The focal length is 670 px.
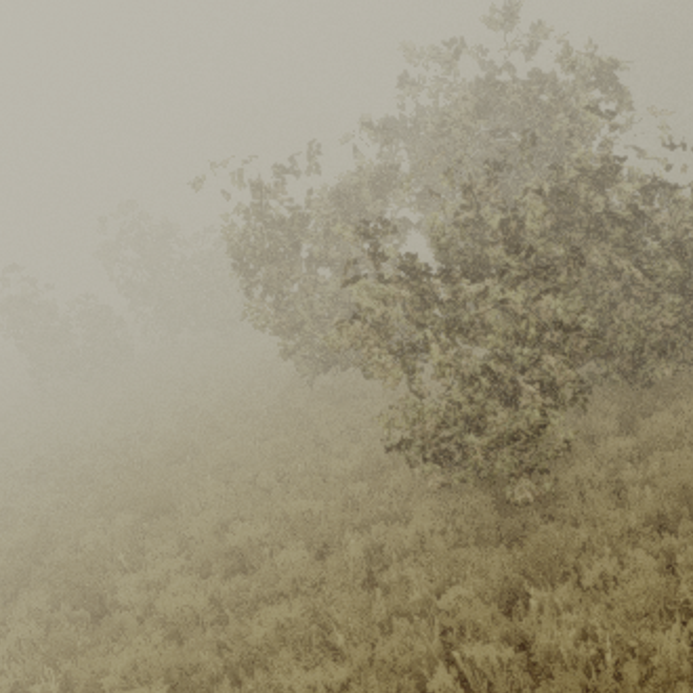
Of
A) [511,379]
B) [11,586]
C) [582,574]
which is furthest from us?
[11,586]

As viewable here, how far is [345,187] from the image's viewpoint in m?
14.8

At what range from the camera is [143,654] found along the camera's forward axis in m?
7.60

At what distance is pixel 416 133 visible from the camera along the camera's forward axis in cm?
1651

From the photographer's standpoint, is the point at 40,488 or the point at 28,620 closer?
the point at 28,620

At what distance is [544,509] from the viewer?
885cm

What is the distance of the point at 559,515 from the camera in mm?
8243

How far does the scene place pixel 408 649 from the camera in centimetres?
659

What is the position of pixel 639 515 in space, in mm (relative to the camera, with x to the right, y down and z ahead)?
(3289, 1831, 7563)

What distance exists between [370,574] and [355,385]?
24.6 ft

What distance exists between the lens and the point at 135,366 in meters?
31.3

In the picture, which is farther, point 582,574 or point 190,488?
point 190,488

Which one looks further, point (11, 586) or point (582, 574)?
point (11, 586)

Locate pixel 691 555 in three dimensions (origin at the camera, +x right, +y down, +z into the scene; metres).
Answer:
(3.38, 1.98, 6.60)

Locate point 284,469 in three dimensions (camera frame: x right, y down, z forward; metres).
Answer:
(-1.00, 2.04, 12.49)

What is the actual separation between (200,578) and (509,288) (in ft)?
18.1

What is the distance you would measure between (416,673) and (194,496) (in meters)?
6.70

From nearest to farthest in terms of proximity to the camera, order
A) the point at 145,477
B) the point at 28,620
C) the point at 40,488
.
the point at 28,620 → the point at 145,477 → the point at 40,488

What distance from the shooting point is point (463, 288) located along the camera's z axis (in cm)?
795

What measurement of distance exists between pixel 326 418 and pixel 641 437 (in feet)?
24.6

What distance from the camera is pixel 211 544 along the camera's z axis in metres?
9.90
